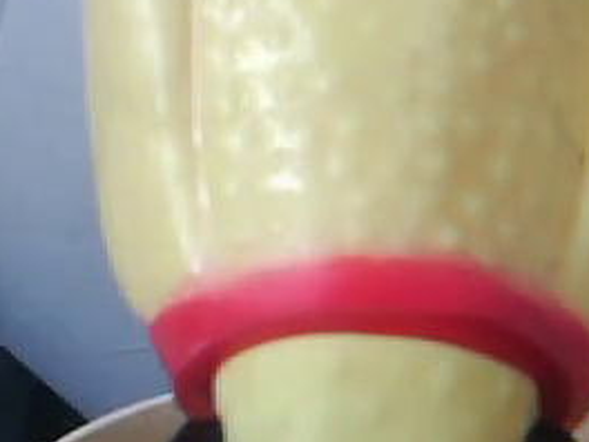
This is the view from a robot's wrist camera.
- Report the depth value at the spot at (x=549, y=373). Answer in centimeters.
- 9.6 cm.
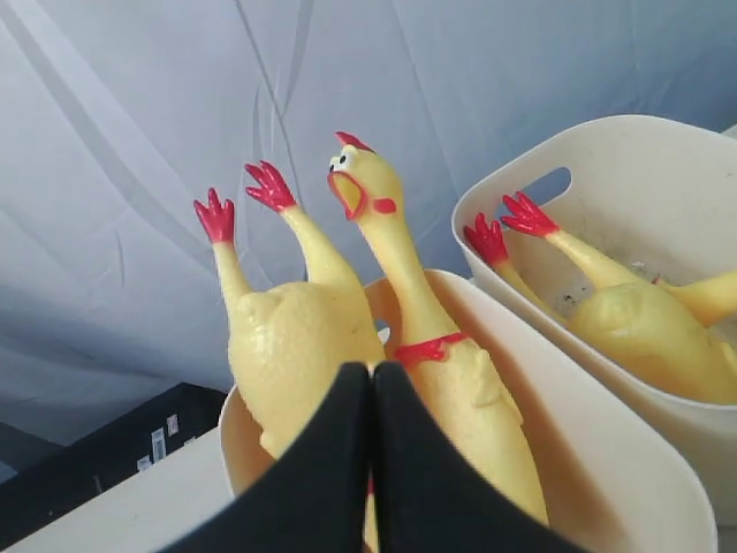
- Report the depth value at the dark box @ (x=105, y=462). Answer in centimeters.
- 84.2 cm.
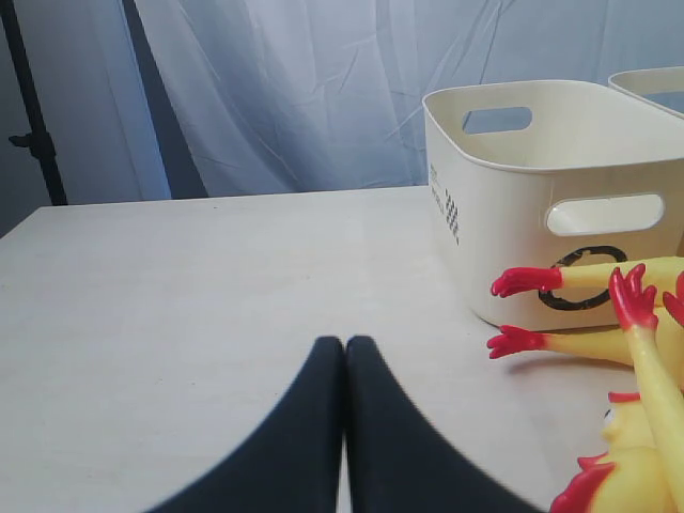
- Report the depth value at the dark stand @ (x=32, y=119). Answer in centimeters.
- 74.2 cm.
